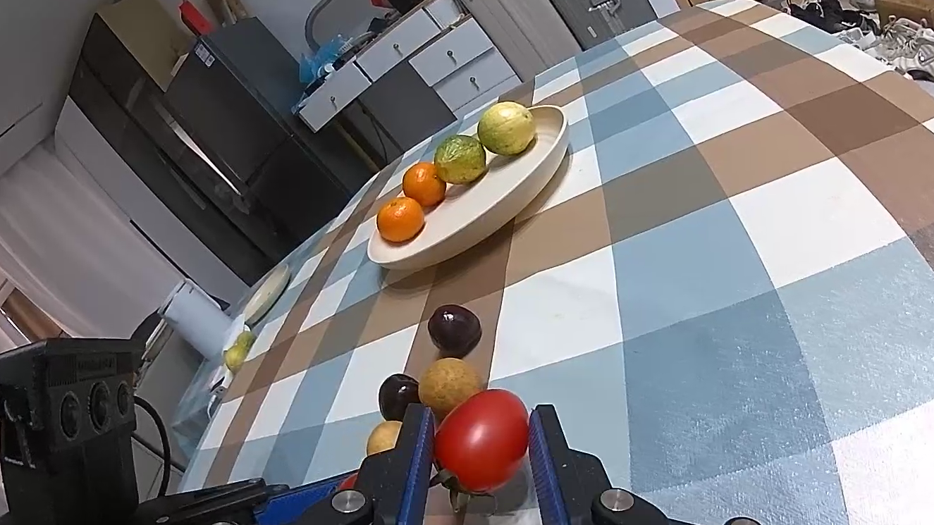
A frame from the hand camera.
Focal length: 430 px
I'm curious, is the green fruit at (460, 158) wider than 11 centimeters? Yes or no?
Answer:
No.
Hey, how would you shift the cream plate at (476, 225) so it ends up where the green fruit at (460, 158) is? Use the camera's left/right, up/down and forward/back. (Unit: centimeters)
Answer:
Left: 1.4 centimeters, up: 7.8 centimeters, forward: 8.9 centimeters.
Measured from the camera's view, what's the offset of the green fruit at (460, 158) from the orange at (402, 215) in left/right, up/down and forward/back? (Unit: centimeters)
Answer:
Right: 5.0 centimeters, up: 4.8 centimeters, back: 0.9 centimeters.
